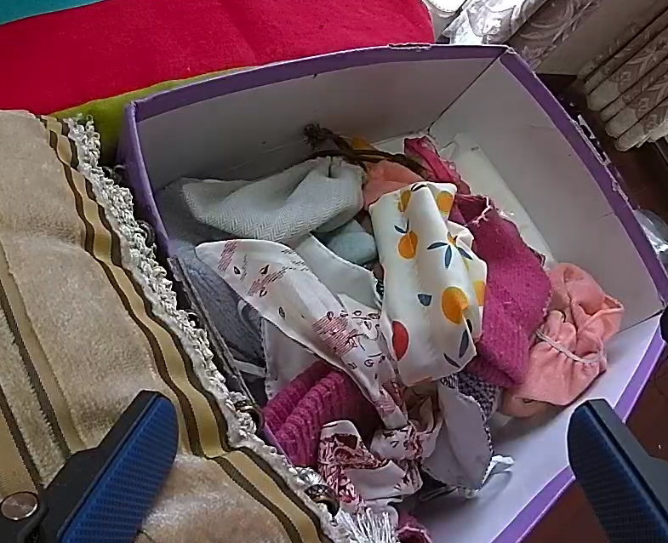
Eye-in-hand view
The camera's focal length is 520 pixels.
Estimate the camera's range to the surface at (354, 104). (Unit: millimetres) approximately 335 mm
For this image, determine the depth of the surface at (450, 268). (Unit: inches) approximately 10.3 in
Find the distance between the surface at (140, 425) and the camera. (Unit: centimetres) approximately 9.6 cm
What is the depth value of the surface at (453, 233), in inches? approximately 10.9 in
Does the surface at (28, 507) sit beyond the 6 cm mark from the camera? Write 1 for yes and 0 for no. 1
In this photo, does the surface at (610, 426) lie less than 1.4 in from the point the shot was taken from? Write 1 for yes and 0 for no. 0
